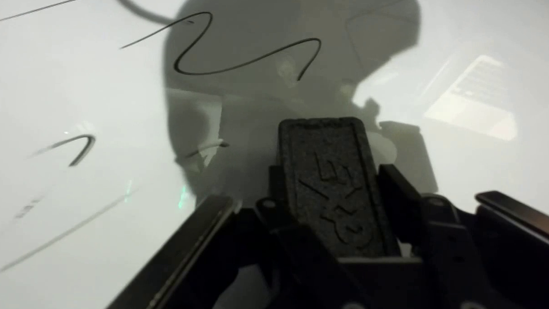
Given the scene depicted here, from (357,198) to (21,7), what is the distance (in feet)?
1.039

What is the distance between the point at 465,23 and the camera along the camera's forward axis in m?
0.333

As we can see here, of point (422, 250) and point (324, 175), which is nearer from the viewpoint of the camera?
point (422, 250)

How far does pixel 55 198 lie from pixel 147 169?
0.182 feet

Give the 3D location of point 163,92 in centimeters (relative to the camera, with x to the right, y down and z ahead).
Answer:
(-8.5, -4.8, 25.4)

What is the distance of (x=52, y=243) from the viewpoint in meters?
0.192

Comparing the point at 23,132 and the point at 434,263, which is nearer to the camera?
the point at 434,263

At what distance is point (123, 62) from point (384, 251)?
0.774 feet

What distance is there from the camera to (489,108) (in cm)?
27.1

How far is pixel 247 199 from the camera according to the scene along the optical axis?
0.703ft

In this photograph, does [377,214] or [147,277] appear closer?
[147,277]

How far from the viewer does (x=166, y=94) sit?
253 mm

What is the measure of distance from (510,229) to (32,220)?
0.239 meters

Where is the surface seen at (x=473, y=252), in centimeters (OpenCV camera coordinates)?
(5.4, 2.7, 9.1)

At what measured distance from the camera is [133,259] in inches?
7.45

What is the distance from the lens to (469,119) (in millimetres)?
264

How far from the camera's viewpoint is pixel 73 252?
0.190 m

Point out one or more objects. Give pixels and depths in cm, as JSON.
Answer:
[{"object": "dark zigzag", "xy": [249, 62], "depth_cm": 28.0}, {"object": "black eraser", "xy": [324, 147], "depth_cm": 17.4}]
